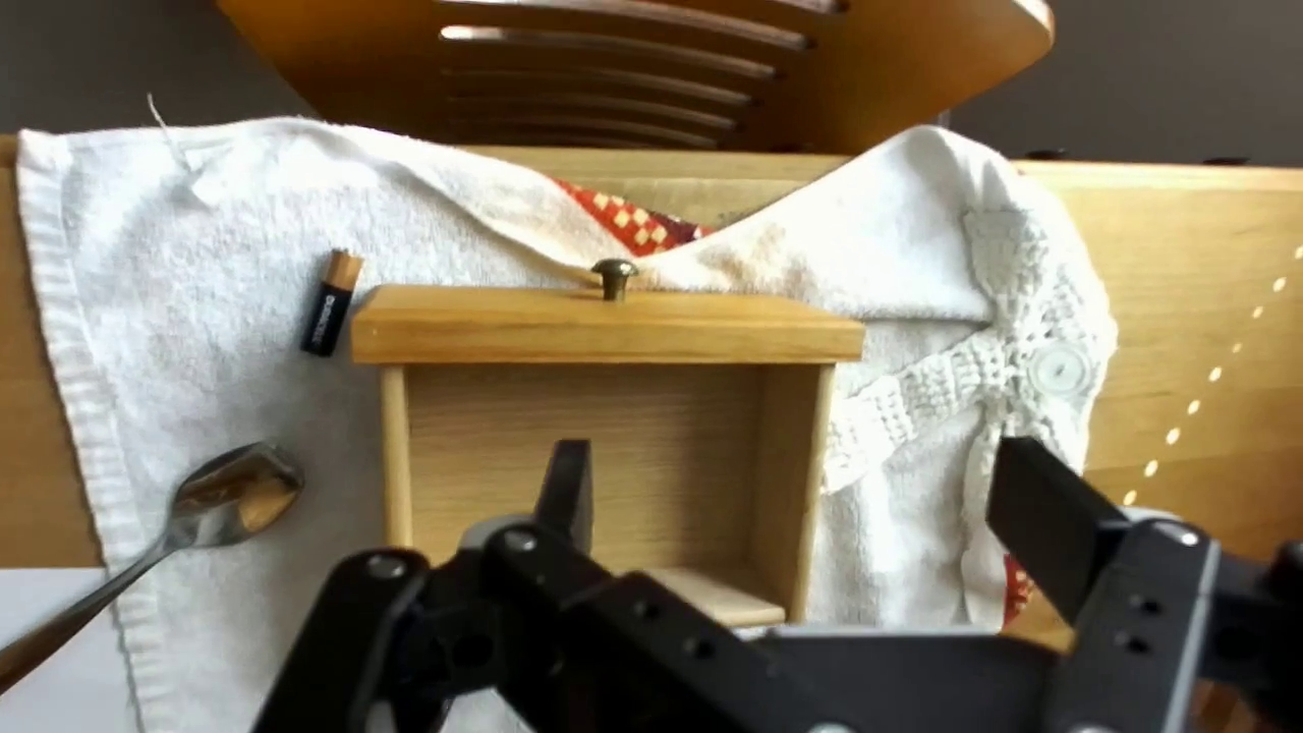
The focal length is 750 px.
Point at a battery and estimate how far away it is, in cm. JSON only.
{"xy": [330, 312], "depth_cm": 33.6}
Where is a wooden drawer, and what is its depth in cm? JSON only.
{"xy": [610, 330], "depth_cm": 30.1}
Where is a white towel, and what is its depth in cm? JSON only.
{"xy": [205, 275], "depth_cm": 32.8}
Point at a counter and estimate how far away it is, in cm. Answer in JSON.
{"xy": [1182, 235], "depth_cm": 48.7}
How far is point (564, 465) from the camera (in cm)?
14.4
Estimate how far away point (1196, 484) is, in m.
0.54
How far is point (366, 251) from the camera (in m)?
0.35
